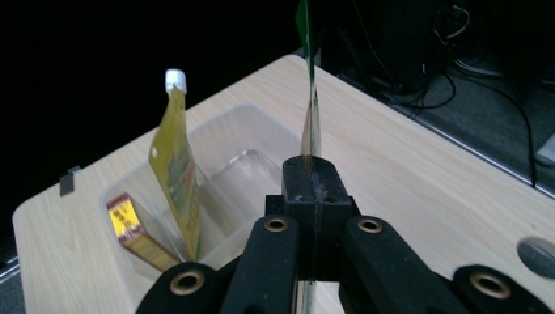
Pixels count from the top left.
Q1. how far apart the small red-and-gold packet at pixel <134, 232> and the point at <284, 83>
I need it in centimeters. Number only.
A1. 41.8

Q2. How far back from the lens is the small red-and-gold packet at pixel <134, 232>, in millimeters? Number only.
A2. 266

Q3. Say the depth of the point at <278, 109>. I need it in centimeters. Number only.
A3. 53.9

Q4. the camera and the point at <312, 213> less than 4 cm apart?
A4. No.

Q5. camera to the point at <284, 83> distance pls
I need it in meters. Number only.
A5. 0.586

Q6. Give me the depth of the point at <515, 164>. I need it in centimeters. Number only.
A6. 119.1

